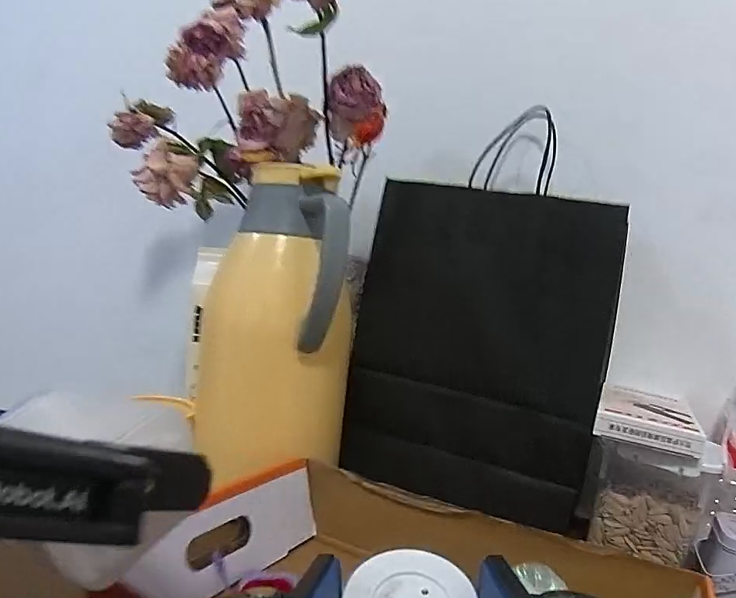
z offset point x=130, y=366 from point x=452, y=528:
521 mm.
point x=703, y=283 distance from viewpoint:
540 mm.
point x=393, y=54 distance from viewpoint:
709 mm.
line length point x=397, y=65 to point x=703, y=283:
454 mm.
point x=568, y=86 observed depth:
610 mm.
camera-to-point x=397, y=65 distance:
706 mm.
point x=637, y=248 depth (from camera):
575 mm.
